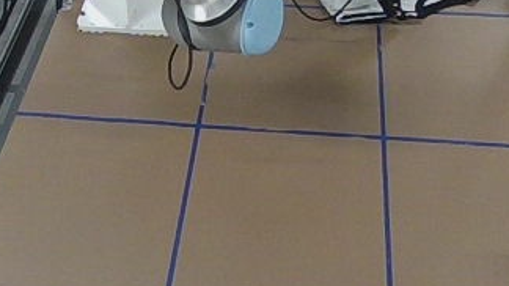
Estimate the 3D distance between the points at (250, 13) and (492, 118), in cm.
66.8
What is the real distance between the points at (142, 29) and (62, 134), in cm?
33.3
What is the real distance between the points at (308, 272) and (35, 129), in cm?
66.0
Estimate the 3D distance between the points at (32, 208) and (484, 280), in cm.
87.1
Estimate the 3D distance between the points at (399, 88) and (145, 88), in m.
0.577
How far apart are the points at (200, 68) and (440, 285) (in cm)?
70.8
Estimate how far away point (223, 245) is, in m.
1.092
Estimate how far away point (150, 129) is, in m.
1.245
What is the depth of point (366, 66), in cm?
135.5
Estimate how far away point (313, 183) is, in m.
1.172
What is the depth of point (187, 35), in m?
0.942
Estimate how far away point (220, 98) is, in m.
1.298
